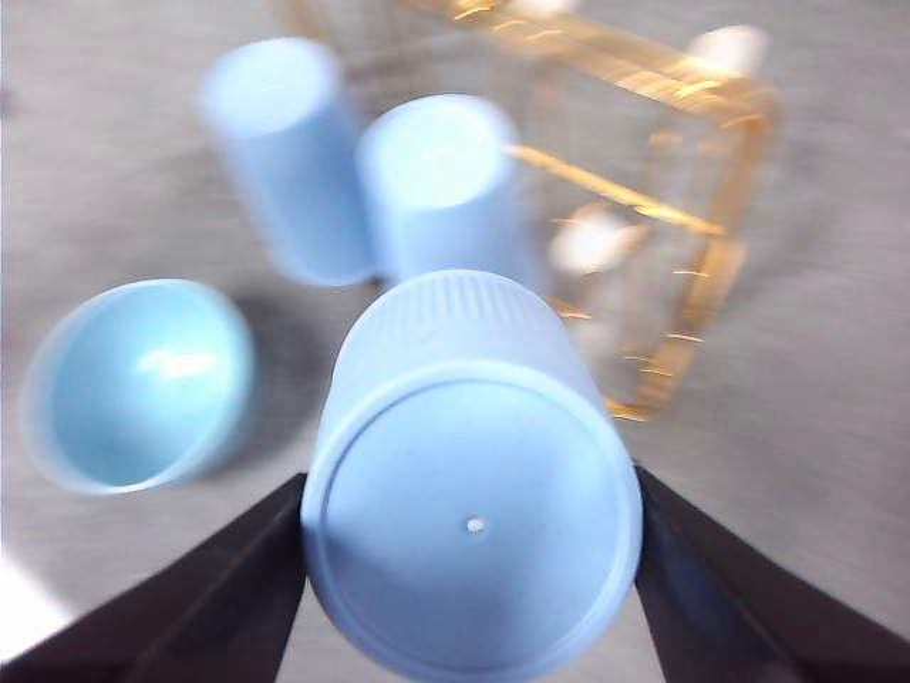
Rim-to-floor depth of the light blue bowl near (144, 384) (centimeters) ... 5.0
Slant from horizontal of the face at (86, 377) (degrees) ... 67
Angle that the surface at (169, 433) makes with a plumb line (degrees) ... 78
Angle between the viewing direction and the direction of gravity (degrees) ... 25
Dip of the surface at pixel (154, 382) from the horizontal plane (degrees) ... 24
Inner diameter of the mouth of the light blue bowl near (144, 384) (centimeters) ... 11.0
